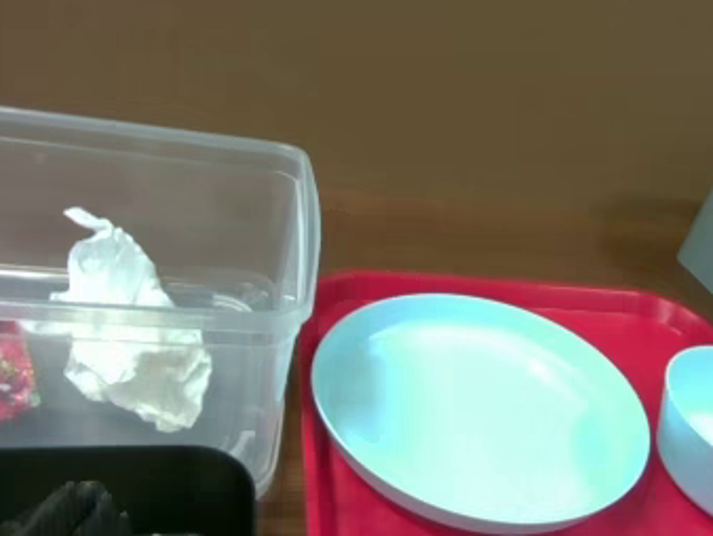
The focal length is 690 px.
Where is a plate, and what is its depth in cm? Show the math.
Location: (484, 414)
Endpoints: (314, 360), (642, 469)
Apparent size = √((642 - 314)² + (469 - 360)²) = 346 px
True size ≈ 18.1 cm
Distance from the camera = focal length · true size / apparent size = 690 · 18.1 / 346 = 36.1 cm
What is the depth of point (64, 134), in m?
0.37
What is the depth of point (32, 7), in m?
0.50
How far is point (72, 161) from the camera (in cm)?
37.9
